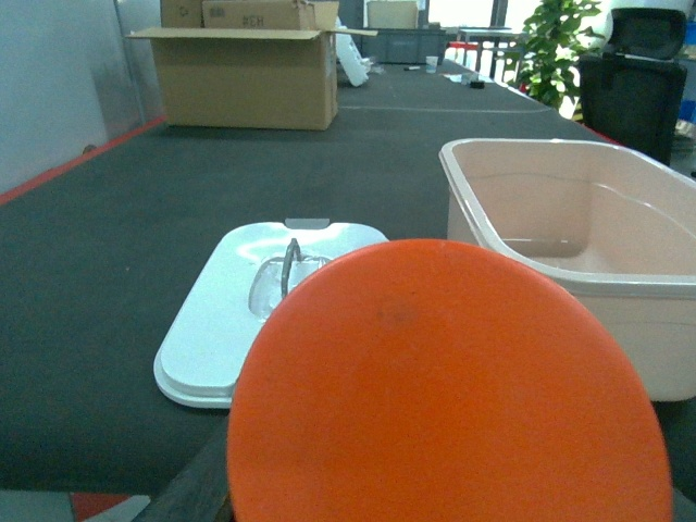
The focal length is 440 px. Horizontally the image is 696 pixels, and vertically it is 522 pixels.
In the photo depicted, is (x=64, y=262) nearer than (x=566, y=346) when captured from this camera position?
No

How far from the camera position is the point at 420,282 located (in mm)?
74

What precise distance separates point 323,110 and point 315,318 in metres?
1.196

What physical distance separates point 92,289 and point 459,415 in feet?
1.846

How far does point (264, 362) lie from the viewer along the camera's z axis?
2.77 inches

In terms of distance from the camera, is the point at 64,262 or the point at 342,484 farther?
the point at 64,262

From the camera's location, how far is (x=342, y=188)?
2.713 feet

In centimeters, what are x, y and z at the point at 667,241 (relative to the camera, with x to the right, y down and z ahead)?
(30.5, -2.9, 43.1)

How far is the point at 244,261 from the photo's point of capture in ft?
1.839

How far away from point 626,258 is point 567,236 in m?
0.093

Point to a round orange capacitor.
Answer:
(446, 393)

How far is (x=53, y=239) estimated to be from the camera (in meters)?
0.632

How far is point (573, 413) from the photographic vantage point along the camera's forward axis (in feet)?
0.210

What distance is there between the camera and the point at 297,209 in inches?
29.25

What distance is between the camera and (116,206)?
0.741 meters

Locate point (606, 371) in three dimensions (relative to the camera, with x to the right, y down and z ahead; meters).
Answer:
(0.038, 0.015, 0.067)

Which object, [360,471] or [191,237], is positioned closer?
[360,471]

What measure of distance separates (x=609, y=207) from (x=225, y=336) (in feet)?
1.524
